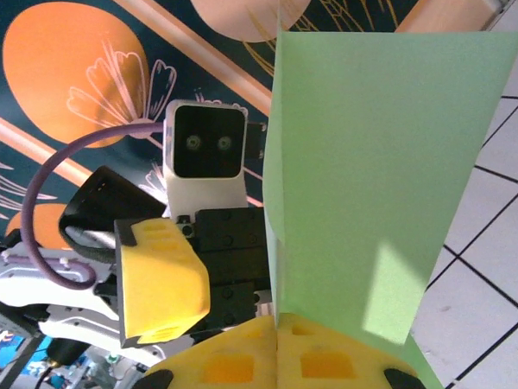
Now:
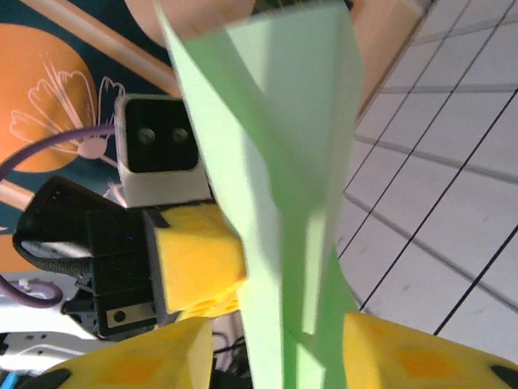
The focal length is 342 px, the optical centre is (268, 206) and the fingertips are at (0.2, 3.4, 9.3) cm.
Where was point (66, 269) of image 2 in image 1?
[103, 258]
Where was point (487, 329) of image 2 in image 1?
out of view
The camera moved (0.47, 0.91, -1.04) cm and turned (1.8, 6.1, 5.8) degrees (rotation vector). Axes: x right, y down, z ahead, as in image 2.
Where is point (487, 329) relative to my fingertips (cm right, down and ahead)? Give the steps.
In image 1: out of view, so can't triangulate
Depth ≈ 28.0 cm
Right of the camera ≈ 18.2 cm
Down from the camera ≈ 10.2 cm
Offset = (right, down, depth) − fingertips = (18.2, 10.2, 28.0) − (0.2, 3.4, 9.3) = (18.0, 6.8, 18.7) cm
Between the fingers? no
